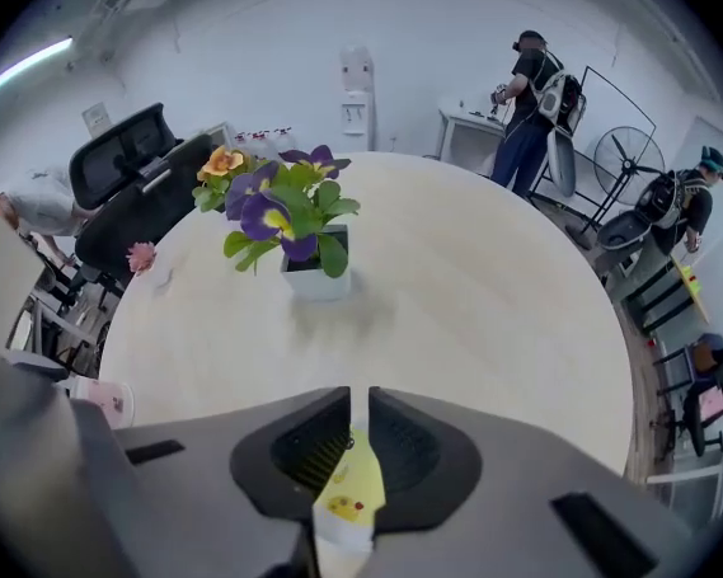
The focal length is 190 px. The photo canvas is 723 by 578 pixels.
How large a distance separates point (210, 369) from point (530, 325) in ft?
1.315

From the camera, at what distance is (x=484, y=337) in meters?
0.196

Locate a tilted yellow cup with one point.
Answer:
[350, 493]

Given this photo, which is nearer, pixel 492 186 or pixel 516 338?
pixel 516 338

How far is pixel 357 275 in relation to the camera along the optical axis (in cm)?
25.0

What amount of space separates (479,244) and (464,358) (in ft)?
0.630

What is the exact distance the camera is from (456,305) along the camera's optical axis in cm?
22.1

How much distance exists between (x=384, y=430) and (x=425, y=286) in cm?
18.3

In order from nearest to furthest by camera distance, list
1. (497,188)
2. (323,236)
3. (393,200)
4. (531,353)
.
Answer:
(323,236)
(531,353)
(393,200)
(497,188)

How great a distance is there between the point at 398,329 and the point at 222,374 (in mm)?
207

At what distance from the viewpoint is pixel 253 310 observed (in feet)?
0.740

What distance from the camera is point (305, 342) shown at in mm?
201

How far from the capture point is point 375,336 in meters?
0.203

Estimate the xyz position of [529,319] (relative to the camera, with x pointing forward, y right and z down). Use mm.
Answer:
(204, 220, 39)

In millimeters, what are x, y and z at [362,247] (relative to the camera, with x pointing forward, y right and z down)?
(279, 2, -62)

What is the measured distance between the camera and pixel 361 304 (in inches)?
8.90

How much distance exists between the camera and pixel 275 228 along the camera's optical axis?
0.127 m

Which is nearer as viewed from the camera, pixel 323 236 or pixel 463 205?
pixel 323 236
